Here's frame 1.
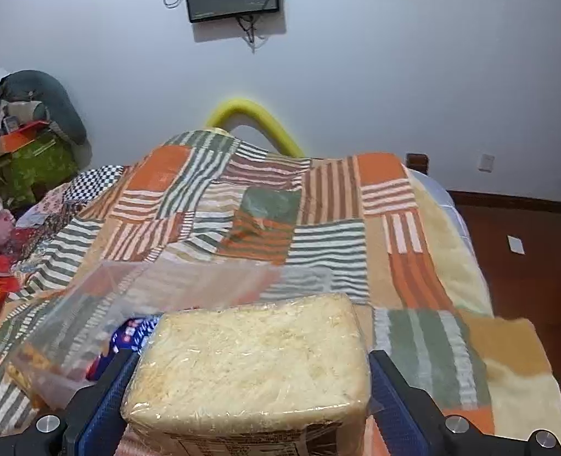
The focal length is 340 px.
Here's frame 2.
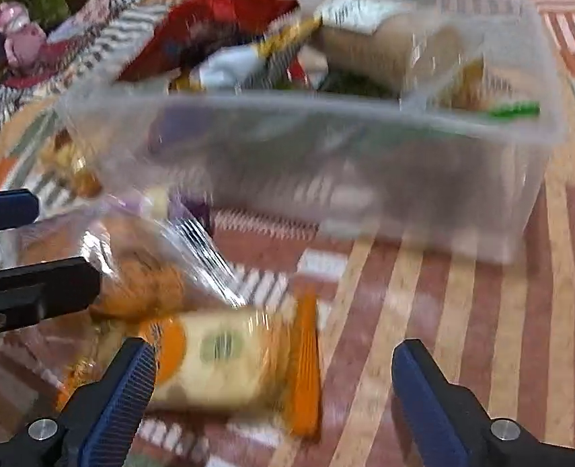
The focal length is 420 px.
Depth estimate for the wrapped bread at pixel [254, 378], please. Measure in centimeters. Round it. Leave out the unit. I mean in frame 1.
9
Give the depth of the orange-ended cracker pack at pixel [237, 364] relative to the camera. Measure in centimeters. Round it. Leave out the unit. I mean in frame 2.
13
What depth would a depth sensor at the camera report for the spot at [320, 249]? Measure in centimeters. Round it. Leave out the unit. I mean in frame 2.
19
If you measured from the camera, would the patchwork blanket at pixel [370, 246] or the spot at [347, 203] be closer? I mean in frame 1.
patchwork blanket at pixel [370, 246]
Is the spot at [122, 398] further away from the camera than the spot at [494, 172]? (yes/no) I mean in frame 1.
No.
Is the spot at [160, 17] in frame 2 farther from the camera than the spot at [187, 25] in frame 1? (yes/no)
No.
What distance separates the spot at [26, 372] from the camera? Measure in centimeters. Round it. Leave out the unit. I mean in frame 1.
21
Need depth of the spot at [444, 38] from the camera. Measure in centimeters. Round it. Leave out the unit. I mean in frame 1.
124
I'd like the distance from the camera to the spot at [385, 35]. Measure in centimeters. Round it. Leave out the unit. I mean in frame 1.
128
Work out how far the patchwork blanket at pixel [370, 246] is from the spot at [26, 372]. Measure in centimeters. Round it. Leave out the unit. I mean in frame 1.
47
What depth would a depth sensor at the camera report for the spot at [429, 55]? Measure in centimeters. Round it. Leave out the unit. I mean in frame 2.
13
